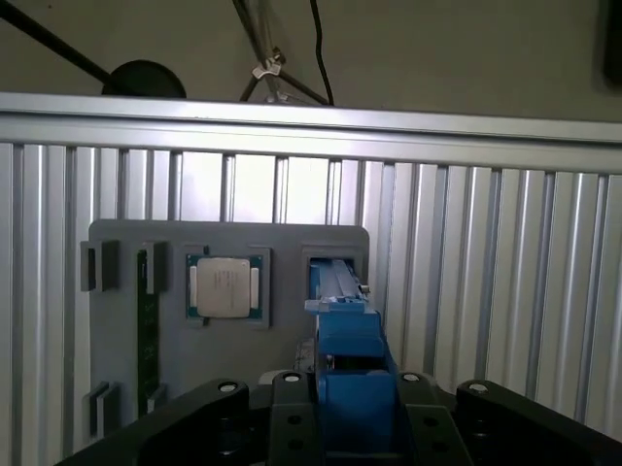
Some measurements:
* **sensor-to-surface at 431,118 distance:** 27.9 cm
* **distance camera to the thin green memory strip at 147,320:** 26.7 cm
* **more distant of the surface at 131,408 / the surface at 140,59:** the surface at 140,59
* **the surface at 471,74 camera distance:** 111.1 cm
